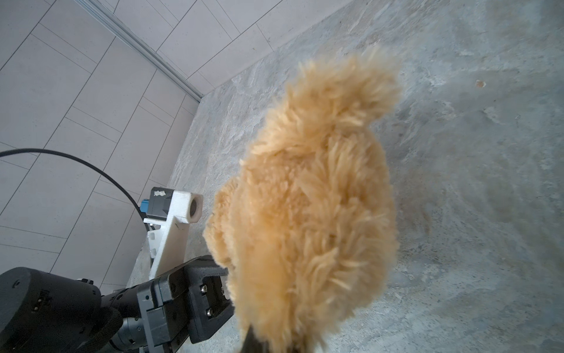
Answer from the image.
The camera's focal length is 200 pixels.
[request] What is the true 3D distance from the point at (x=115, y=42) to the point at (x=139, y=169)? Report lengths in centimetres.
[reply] Roughly 39 centimetres.
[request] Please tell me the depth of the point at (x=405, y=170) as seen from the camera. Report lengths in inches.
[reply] Roughly 9 inches.
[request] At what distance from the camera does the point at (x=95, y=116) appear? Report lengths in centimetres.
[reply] Roughly 62 centimetres.
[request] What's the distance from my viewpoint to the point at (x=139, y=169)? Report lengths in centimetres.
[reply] Roughly 70 centimetres.
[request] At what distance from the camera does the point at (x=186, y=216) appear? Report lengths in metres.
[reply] Roughly 0.22 metres.
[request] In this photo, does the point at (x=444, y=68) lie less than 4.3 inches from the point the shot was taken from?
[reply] No.
